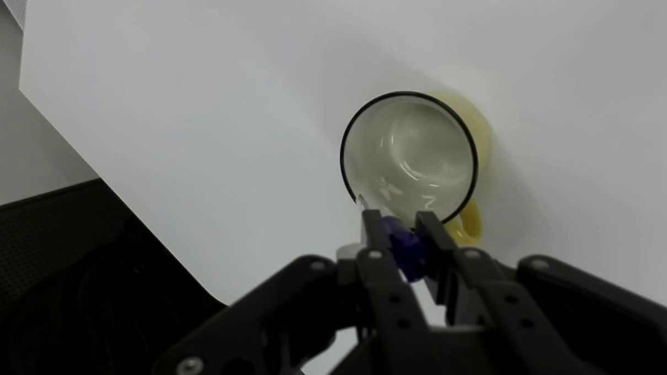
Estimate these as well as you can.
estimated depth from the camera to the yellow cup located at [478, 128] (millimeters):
316
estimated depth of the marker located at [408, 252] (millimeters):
155
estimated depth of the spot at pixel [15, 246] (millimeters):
812
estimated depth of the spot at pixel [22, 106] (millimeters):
1013
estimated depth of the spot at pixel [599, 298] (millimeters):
105
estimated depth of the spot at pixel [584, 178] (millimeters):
302
